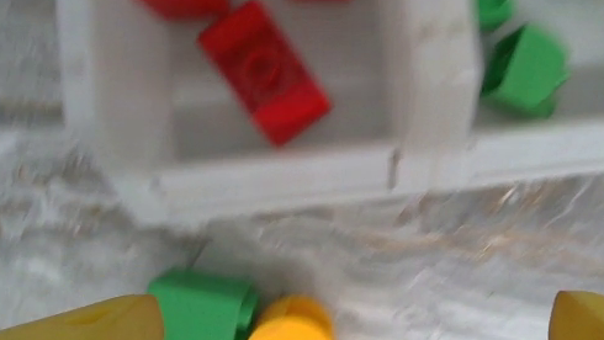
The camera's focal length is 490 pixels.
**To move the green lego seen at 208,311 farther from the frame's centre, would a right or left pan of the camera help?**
Right.

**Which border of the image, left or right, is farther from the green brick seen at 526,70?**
Left.

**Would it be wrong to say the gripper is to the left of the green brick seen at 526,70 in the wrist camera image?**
No.

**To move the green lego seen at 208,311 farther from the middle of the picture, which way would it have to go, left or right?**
Left.

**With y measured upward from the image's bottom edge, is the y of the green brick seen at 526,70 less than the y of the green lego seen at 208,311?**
No.

